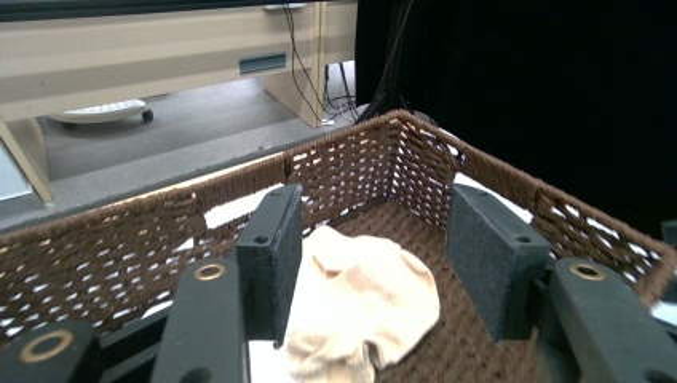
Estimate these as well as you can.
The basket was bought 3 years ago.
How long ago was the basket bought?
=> 3 years ago
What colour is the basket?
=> The basket is brown.
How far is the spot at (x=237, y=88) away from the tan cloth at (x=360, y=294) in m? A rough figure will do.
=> 2.08m
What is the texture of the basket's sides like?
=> The sides have an open woven texture with many small gaps.
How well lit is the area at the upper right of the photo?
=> It is very dark, almost completely black.
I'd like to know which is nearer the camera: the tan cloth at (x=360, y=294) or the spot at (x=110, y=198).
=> the tan cloth at (x=360, y=294)
